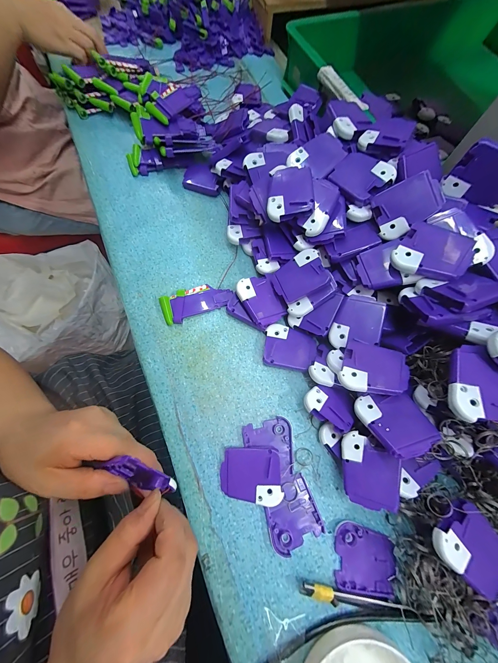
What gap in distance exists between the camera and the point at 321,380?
27.7 cm

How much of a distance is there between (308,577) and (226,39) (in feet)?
2.702

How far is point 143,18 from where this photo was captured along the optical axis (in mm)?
488

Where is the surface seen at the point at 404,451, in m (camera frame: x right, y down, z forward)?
(0.134, 0.103, 0.217)

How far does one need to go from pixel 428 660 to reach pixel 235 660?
169 mm

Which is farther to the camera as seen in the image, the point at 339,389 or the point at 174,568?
the point at 339,389

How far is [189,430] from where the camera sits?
27.7 centimetres

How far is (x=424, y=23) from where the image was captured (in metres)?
0.473

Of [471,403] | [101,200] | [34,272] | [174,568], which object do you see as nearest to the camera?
[174,568]

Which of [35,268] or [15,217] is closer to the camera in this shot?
[15,217]

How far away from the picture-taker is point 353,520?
0.846ft

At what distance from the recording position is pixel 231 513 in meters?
0.255

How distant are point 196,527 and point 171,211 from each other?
0.393 m

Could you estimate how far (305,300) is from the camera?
296 millimetres

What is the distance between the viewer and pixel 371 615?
227 mm

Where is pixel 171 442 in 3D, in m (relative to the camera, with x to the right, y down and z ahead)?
(-0.084, 0.120, 0.272)

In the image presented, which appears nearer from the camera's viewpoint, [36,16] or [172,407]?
[172,407]

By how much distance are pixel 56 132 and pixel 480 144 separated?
793 millimetres

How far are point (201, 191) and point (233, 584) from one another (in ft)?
1.563

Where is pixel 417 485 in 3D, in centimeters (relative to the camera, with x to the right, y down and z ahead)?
(15.8, 14.5, 23.7)

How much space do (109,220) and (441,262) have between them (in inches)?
16.16

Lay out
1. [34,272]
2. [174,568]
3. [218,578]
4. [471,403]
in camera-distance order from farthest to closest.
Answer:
1. [34,272]
2. [218,578]
3. [471,403]
4. [174,568]

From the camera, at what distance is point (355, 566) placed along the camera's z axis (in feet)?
0.797
